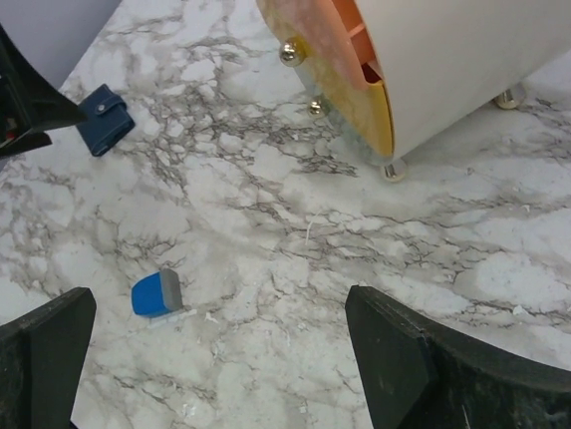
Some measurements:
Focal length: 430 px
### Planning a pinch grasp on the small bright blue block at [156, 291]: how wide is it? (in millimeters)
54 millimeters

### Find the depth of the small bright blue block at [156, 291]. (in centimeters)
45.7 centimeters

